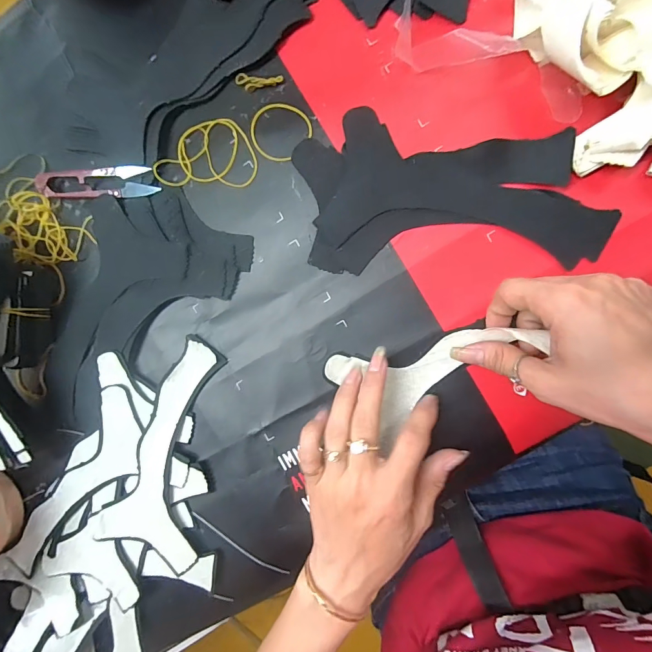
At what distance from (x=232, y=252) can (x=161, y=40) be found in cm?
17.4

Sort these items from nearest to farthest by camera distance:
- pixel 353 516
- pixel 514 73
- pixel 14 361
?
pixel 353 516, pixel 514 73, pixel 14 361

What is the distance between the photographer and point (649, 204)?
9.66 inches

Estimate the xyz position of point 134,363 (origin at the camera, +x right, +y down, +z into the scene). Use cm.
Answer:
(-15.7, 3.1, 30.3)

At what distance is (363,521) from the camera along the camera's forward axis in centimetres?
22.6

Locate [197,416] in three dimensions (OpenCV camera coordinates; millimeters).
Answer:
(-104, 73, 301)

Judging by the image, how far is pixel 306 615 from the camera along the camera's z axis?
0.799 feet

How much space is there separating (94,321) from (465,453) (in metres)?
0.302

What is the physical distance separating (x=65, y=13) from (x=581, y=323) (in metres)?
0.437

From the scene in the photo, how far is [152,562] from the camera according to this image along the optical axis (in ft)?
1.010

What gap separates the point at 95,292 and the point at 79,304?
0.066ft

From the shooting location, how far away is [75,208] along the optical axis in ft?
1.001

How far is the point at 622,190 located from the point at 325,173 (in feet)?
0.661

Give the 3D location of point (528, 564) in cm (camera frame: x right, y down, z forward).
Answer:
(17.0, 20.0, 31.1)

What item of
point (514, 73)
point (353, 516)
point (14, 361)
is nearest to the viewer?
point (353, 516)

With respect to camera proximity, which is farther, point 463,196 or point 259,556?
point 259,556

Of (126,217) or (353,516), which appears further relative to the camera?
(126,217)

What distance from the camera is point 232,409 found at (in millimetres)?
297

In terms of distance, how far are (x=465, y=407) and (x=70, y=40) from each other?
0.423m

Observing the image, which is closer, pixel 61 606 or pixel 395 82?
pixel 395 82

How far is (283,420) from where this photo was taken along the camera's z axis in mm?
293

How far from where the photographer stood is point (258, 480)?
29.6cm

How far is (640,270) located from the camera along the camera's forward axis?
249 mm
